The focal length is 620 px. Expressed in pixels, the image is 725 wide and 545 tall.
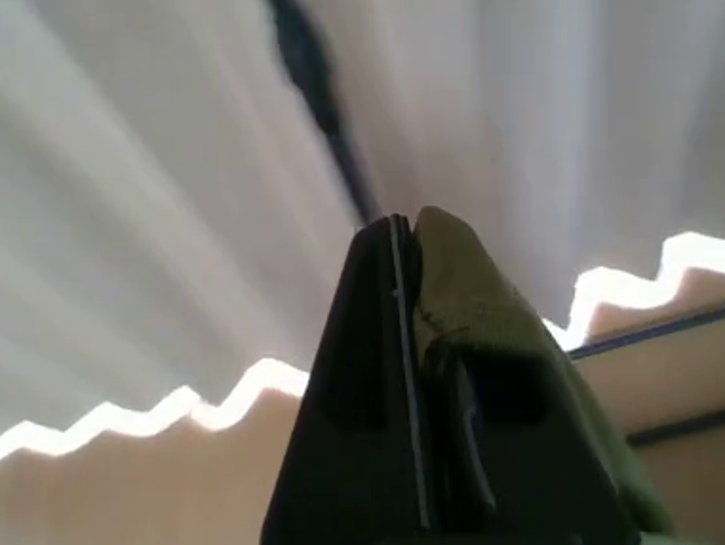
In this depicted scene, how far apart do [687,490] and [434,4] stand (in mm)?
805

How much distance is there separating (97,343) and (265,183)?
0.453 metres

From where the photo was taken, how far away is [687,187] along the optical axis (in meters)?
0.927

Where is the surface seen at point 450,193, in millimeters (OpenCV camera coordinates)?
(124, -114, 887)

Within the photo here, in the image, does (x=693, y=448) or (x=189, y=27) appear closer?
(x=189, y=27)

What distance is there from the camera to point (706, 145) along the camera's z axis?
2.803 ft

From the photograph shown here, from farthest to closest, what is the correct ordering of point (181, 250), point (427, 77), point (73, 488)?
point (73, 488) → point (181, 250) → point (427, 77)

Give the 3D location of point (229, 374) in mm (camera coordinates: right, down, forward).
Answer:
(-254, 192, 1195)

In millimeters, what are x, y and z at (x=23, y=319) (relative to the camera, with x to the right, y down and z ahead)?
(-508, 69, 935)

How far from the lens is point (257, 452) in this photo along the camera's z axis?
118.8 cm

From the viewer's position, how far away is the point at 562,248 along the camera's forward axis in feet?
3.276

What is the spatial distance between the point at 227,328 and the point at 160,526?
421 millimetres

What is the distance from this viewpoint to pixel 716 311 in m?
1.073

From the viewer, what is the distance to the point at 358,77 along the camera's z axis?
67.9 cm

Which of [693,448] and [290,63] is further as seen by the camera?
[693,448]

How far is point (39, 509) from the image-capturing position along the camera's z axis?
1.257 m

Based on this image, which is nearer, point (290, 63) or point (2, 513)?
point (290, 63)

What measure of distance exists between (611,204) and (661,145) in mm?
134

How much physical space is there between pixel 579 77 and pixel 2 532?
52.77 inches

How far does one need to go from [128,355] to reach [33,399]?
24.1 cm

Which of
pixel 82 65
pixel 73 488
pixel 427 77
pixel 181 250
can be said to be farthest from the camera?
pixel 73 488

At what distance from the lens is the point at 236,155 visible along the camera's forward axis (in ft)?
2.398

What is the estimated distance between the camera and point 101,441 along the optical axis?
1293 mm
